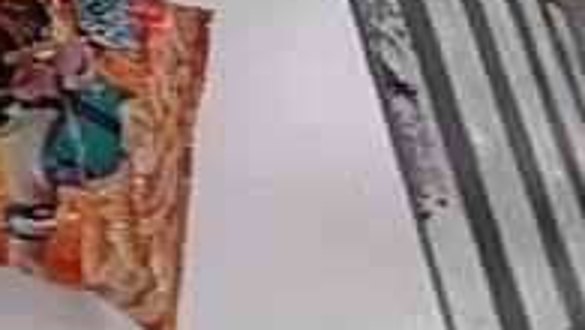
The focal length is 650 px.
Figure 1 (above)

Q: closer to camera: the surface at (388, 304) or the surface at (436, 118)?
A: The surface at (388, 304) is nearer.
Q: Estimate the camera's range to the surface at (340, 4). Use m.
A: 0.61 meters.
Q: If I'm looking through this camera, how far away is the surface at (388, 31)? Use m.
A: Estimated at 2.69 meters.
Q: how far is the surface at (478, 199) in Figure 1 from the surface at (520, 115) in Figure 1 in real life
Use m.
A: Just about 1.14 meters.
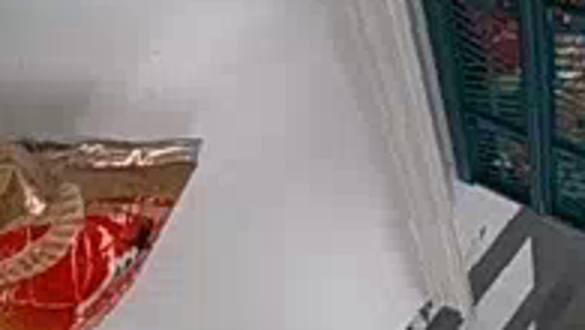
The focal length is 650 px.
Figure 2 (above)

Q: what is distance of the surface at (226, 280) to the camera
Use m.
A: Somewhere near 0.38 meters.
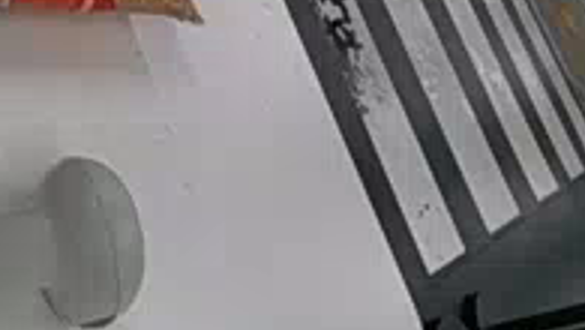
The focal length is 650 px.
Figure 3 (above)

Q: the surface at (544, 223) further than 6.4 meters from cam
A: No
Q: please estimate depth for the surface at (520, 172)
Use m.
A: Somewhere near 3.74 meters.
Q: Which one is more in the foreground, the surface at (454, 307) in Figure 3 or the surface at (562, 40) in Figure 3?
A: Should be the surface at (454, 307) in Figure 3.
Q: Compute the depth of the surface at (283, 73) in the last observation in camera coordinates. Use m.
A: Roughly 0.53 meters.
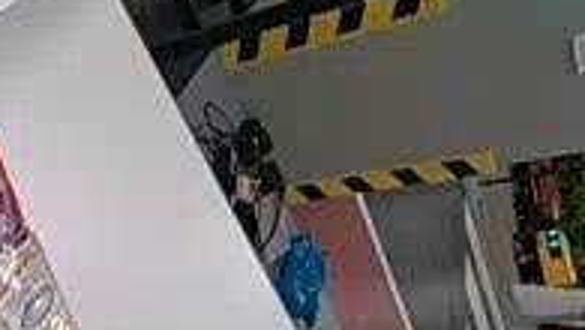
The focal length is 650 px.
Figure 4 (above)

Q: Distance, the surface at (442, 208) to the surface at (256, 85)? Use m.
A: It comes to 3.82 meters.
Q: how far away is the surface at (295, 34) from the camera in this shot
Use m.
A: The surface at (295, 34) sits about 2.24 meters away.
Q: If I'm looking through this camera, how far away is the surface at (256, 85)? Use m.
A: Its depth is about 2.38 meters.
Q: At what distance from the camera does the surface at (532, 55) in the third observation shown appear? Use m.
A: It's 5.19 meters away.
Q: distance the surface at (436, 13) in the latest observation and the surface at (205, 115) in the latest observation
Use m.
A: I'd say 0.80 meters.
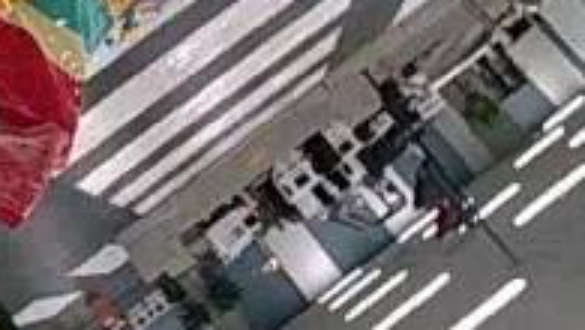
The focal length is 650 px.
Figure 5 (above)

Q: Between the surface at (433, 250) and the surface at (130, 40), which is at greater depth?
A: That's the surface at (433, 250).
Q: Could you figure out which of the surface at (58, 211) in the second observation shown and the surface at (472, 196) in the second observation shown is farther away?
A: That's the surface at (472, 196) in the second observation shown.
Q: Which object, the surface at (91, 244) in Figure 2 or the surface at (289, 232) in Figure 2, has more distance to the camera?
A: My answer is the surface at (289, 232) in Figure 2.
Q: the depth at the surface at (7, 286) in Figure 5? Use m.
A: The camera is 4.94 meters from the surface at (7, 286) in Figure 5.
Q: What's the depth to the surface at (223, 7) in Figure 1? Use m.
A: Maybe 0.46 meters.
